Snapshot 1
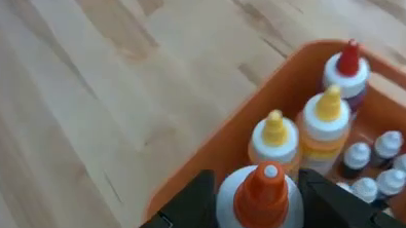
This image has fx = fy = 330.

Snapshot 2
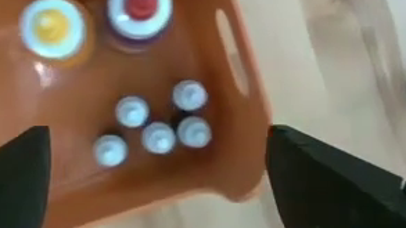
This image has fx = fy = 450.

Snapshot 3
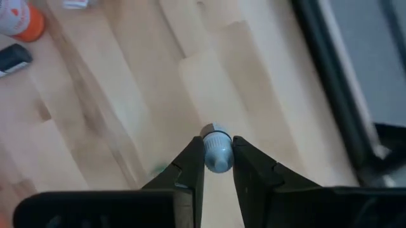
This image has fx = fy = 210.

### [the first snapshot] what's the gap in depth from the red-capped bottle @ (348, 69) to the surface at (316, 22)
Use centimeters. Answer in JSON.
{"answer_cm": 15.2}

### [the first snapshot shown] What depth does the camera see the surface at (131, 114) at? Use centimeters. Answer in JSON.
{"answer_cm": 34.2}

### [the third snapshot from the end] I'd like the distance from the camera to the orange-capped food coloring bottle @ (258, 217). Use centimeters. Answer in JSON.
{"answer_cm": 8.8}

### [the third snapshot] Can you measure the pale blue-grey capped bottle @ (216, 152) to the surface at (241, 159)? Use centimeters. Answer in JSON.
{"answer_cm": 1.2}

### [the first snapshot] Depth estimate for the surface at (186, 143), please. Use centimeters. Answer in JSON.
{"answer_cm": 31.5}

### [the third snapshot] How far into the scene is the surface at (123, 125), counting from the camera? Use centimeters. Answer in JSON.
{"answer_cm": 20.9}

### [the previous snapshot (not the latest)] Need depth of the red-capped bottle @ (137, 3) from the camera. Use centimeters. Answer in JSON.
{"answer_cm": 18.9}

